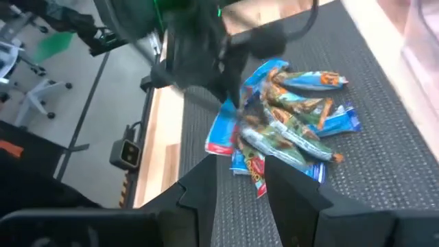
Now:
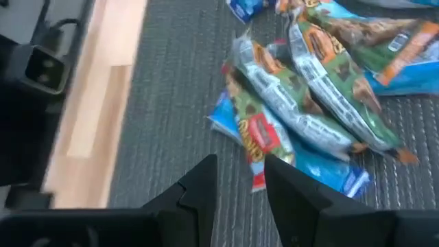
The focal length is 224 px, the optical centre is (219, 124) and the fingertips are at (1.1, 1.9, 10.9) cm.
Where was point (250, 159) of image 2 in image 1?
[254, 180]
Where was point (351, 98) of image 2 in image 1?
[303, 136]
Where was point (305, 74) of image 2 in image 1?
[277, 130]
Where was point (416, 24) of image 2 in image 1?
[323, 100]
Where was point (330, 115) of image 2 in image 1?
[295, 147]
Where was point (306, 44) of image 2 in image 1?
[273, 116]
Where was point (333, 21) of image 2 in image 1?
[288, 103]
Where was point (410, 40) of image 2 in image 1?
[324, 107]
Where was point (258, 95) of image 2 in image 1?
[254, 146]
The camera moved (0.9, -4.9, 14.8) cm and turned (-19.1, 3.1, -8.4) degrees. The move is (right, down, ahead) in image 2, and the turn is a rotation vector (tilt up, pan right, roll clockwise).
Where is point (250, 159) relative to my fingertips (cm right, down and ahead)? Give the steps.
In image 1: (254, 180)
Lens distortion: small
Without the rotation = (254, 180) rotated by (19.1, -3.1, 8.4) degrees = (238, 108)
Disparity in y = 108 - 159 = -51 px
Pixels from centre = 108 - 124 = -16 px
Depth = (focal length * move down - pixels from centre * move ahead) / disparity = (224 * (-4.9) - (-16) * 14.8) / (-51) = (-1097.6 - (-236.8)) / (-51) = -860.8 / (-51) = 16.9 cm
Right of the camera = (x - centre x) * depth / focal length = (250 - 219) * 16.9 / 224 = 2.3 cm
Down from the camera = (y - centre y) * depth / focal length = (159 - 124) * 16.9 / 224 = 2.6 cm
From the fingertips = (right, down, depth) - fingertips = (2.3, 2.6, 16.9) - (1.1, 1.9, 10.9) = (1.2, 0.7, 6.0) cm
Would closing now pinch that exact spot? no
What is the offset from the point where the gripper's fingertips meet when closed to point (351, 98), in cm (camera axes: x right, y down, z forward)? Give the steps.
In image 1: (303, 136)
Lens distortion: small
Without the rotation = (303, 136) rotated by (19.1, -3.1, 8.4) degrees = (294, 72)
Disparity in x = 294 - 351 = -57 px
Pixels from centre = 294 - 219 = 75 px
Depth = (focal length * move right - pixels from centre * move ahead) / disparity = (224 * 0.9 - 75 * 14.8) / (-57) = (201.6 - 1110) / (-57) = -908.4 / (-57) = 15.9 cm
Right of the camera = (x - centre x) * depth / focal length = (351 - 219) * 15.9 / 224 = 9.4 cm
Down from the camera = (y - centre y) * depth / focal length = (98 - 124) * 15.9 / 224 = -1.8 cm
From the fingertips = (right, down, depth) - fingertips = (9.4, -1.8, 15.9) - (1.1, 1.9, 10.9) = (8.3, -3.7, 5.0) cm
Would closing now pinch that exact spot? no
